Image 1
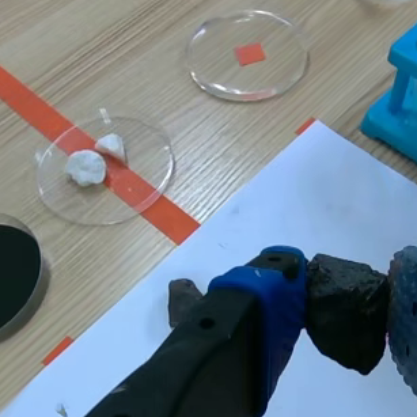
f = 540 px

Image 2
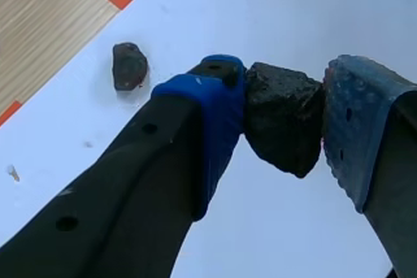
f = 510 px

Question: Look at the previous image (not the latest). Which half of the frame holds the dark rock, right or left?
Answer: right

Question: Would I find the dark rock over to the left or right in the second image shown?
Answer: right

